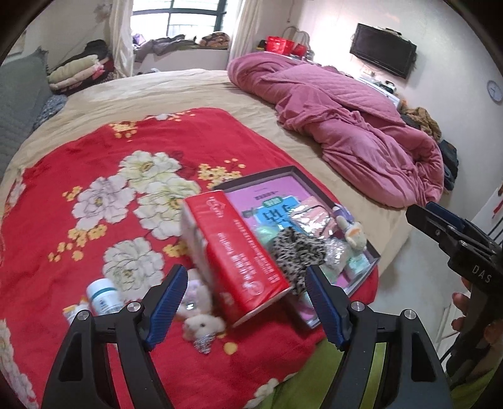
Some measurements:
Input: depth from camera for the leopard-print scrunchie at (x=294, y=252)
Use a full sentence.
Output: The depth of the leopard-print scrunchie at (x=294, y=252) is 0.263 metres.
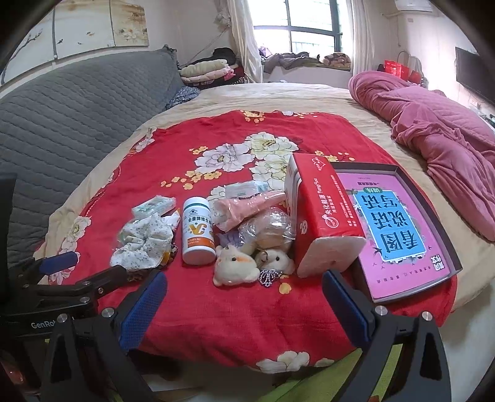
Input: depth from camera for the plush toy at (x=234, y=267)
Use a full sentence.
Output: The depth of the plush toy at (x=234, y=267) is 0.227 metres.
